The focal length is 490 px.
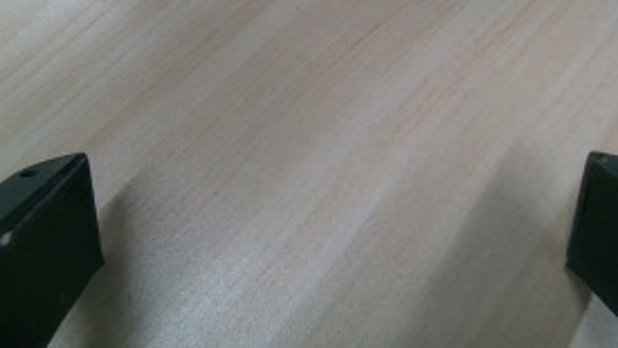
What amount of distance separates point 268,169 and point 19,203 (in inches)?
2.00

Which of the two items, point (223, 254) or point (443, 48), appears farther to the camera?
point (443, 48)

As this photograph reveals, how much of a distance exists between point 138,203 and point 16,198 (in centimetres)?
3.5

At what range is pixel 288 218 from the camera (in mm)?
101

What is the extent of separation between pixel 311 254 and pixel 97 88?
6.3 cm

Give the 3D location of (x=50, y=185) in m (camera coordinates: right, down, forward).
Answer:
(-0.039, 0.002, 0.071)

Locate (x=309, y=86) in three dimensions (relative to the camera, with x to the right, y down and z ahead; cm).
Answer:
(0.0, -2.1, 11.4)

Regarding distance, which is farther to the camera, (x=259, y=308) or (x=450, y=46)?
(x=450, y=46)

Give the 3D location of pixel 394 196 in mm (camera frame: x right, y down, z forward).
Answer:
(18, 5, 104)

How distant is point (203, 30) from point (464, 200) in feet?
0.24

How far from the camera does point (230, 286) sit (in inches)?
3.77

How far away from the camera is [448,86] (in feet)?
0.38

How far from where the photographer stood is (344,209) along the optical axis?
0.336 feet

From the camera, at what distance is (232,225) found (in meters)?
0.10

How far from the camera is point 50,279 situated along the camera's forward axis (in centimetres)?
7.1

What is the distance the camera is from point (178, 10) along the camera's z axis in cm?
12.1

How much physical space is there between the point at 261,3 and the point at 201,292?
0.07m

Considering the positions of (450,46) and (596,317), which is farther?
(450,46)

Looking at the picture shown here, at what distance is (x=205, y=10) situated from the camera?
121mm

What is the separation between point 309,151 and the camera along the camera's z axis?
107 mm

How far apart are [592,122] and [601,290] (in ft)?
0.14
